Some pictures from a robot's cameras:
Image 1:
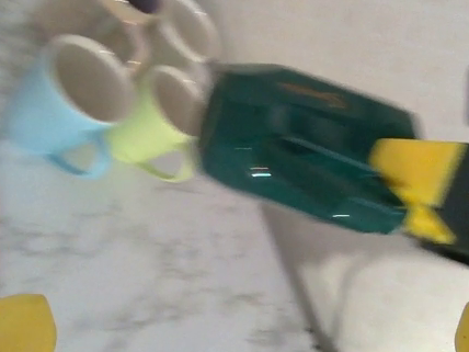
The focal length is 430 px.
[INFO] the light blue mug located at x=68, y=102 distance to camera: 33.5 cm
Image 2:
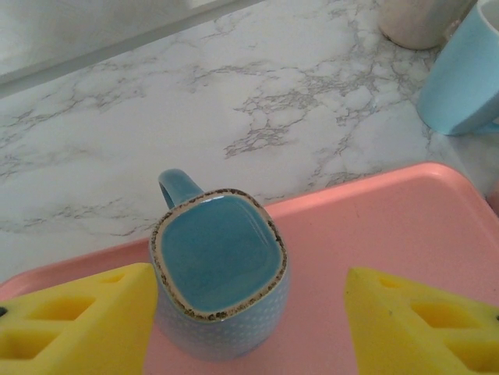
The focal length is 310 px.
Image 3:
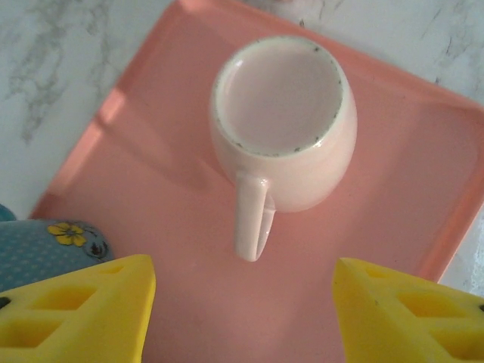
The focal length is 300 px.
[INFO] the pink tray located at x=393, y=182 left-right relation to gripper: right
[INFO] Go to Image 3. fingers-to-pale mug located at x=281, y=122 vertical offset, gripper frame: up by 3.6 cm
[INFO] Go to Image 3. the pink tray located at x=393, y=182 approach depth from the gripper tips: 10.5 cm
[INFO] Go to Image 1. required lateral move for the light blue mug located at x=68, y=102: left
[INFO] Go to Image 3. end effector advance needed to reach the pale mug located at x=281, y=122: 4.2 cm
